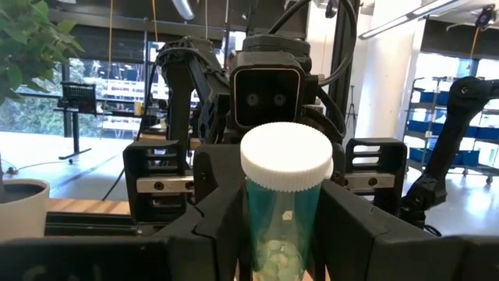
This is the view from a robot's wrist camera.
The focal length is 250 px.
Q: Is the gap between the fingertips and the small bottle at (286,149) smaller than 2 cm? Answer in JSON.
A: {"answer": false}
